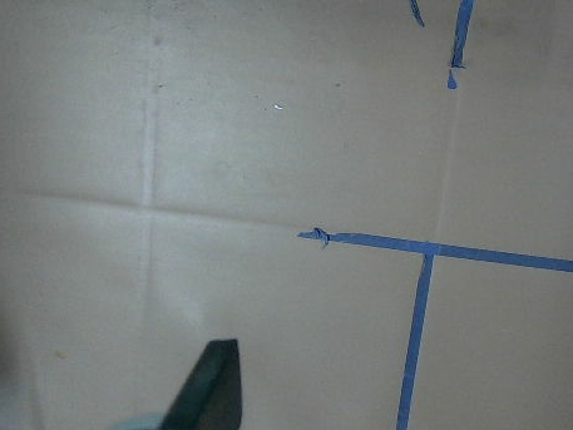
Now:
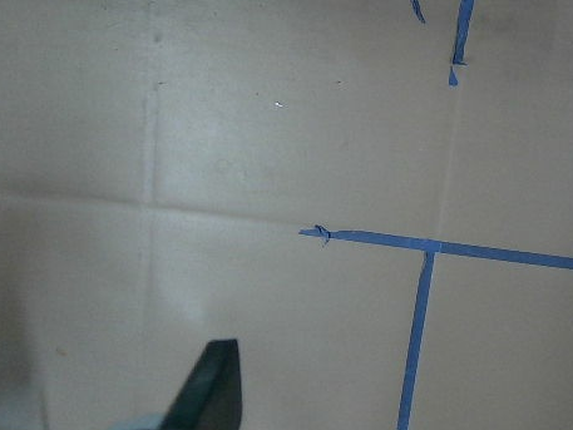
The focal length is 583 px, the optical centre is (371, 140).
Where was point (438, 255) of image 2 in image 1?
[437, 257]
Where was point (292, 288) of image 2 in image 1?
[291, 291]
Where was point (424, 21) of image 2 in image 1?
[423, 25]
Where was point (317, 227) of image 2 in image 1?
[316, 230]
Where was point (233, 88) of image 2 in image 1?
[233, 91]
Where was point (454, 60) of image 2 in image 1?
[453, 63]
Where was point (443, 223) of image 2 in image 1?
[442, 226]
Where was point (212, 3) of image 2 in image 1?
[212, 6]
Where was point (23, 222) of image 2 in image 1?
[22, 224]
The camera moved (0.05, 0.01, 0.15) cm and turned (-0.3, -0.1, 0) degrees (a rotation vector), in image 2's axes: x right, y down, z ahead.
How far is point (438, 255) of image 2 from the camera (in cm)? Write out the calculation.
Match in image 1: (437, 257)
Lens distortion: small
With the camera's turn undone = (437, 257) rotated by (0.3, 0.1, 0) degrees = (438, 254)
Parallax in y = 254 - 255 = -1 px, too small to triangulate
Depth by eye ≈ 50.0 cm
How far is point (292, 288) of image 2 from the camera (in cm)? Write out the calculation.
Match in image 1: (291, 291)
Lens distortion: small
With the camera's turn undone = (291, 291) rotated by (0.3, 0.1, 0) degrees = (292, 288)
Parallax in x = 292 - 292 = 0 px, too small to triangulate
Depth by eye ≈ 51.4 cm
